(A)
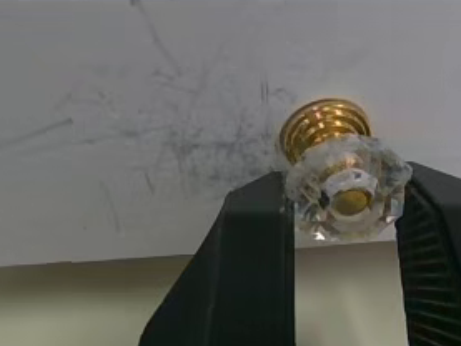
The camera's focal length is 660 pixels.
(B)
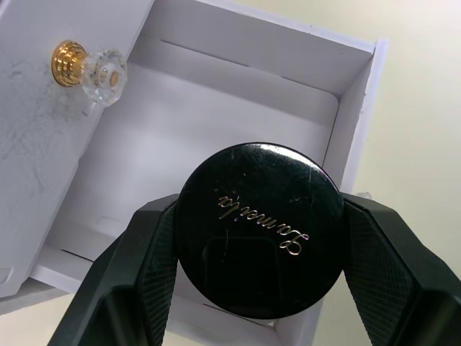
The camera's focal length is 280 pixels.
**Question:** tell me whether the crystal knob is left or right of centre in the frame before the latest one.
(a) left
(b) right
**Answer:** b

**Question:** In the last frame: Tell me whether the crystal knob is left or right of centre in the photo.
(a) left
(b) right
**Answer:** a

